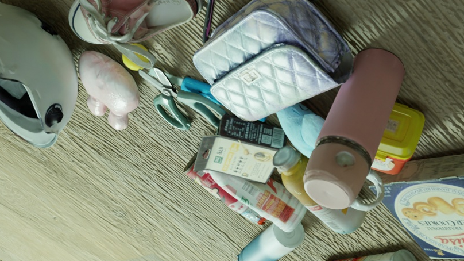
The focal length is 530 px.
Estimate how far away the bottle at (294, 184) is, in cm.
80.7
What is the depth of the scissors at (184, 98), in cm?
82.7
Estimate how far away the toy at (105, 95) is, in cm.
89.1
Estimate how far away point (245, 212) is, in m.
1.01
